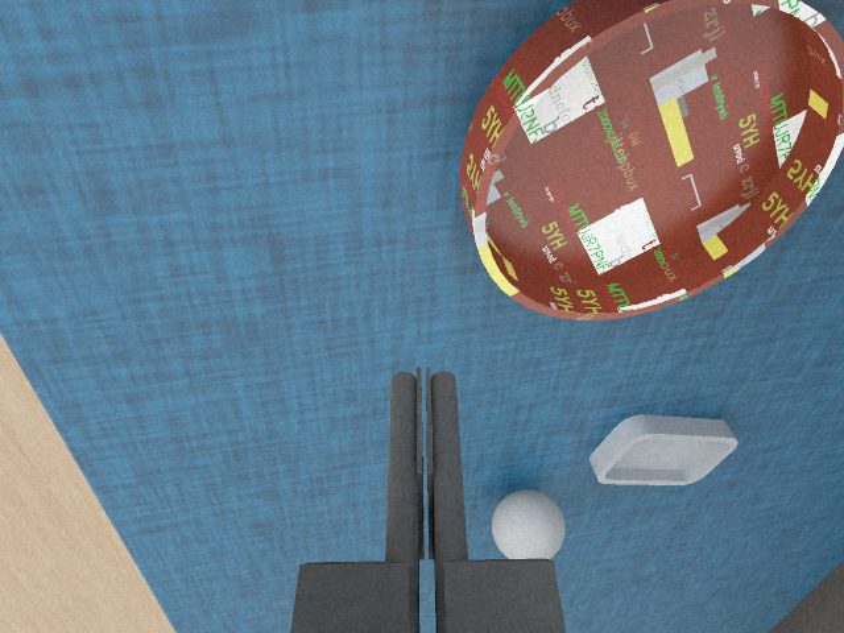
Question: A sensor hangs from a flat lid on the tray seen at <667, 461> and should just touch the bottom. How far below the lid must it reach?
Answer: Approx. 0.008 m.

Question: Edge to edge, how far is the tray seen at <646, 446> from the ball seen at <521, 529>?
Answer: Approx. 0.028 m.

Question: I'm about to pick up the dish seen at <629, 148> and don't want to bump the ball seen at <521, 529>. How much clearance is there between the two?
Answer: Approx. 0.157 m.

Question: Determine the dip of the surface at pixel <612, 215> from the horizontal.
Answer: Approx. 0°.

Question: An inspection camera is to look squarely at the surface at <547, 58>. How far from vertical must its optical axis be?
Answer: Approx. 90°.

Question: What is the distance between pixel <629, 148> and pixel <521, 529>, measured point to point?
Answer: Approx. 0.233 m.

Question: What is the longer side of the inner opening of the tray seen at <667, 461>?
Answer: Approx. 0.071 m.

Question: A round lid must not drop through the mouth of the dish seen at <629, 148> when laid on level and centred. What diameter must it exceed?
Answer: Approx. 0.126 m.

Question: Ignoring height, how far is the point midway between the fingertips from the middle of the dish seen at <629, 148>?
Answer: Approx. 0.114 m.

